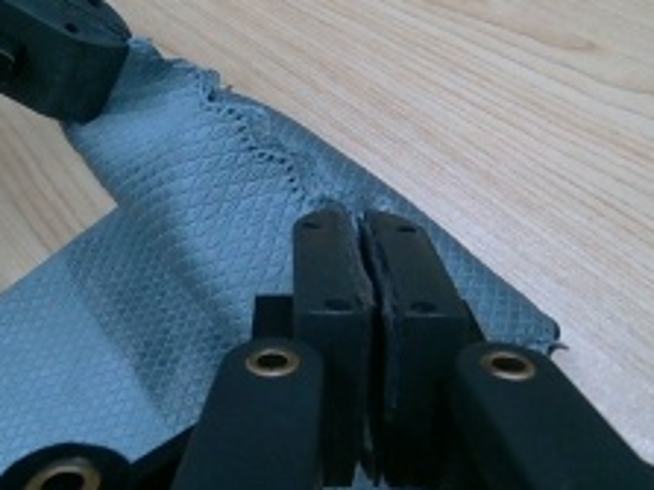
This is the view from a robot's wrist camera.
Which has more distance from the camera: point (400, 300) or point (121, 66)? point (121, 66)
I'd like to know the distance between point (400, 300) and point (277, 488). (in millimetres) Just the number. 33
Between point (183, 368) and point (121, 66), how far is it? (in millimetres) Just the number. 72
Tell me the distance between point (253, 148) and point (391, 136). (in millimetres) Just the number. 87
Check whether the distance from the camera to point (183, 368) exceeds 100 mm. Yes
How far away from the viewer does point (391, 136) sit? (in millimetres) Just the number. 205
